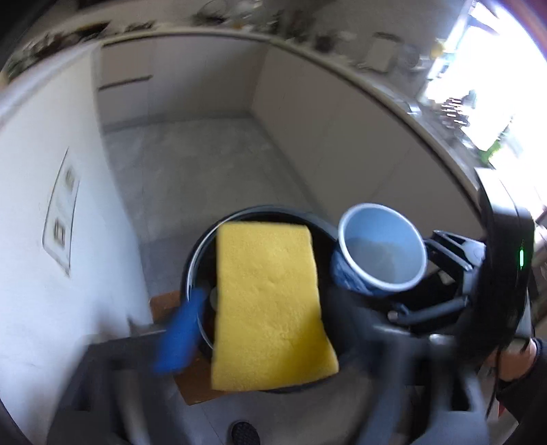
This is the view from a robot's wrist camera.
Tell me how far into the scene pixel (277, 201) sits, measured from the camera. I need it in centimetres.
It's 123.5 centimetres away.
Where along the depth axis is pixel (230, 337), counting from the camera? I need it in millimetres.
Looks like 94 millimetres.
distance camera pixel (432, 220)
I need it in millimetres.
Its depth is about 605 millimetres.
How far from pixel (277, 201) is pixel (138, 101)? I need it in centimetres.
Around 128.5 centimetres, point to point.
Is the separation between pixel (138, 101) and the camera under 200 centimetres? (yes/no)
yes
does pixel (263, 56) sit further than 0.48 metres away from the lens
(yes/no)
yes
